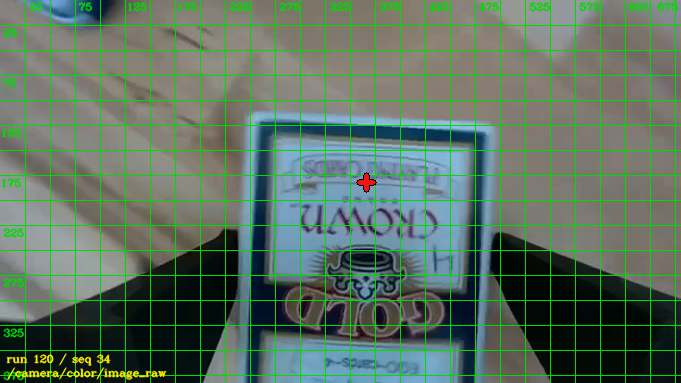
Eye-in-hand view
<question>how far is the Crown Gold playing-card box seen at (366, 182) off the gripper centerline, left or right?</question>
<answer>0.4 centimeters to the left</answer>
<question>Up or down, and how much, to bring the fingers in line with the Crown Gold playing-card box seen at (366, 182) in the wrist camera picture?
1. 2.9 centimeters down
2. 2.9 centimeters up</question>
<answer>2.</answer>
